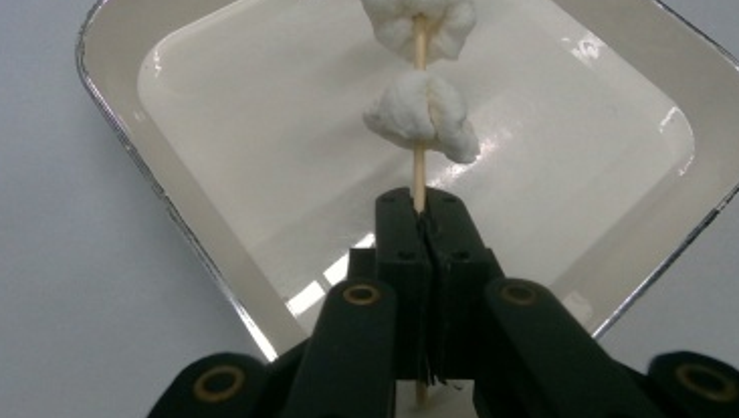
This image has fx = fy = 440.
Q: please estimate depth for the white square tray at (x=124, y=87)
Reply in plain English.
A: 12.2 cm, roughly.
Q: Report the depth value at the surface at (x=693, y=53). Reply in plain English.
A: 13.2 cm.
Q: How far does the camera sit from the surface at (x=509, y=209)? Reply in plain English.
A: Its depth is about 12.2 cm.
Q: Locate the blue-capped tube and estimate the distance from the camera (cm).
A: The camera can't see the blue-capped tube from here.
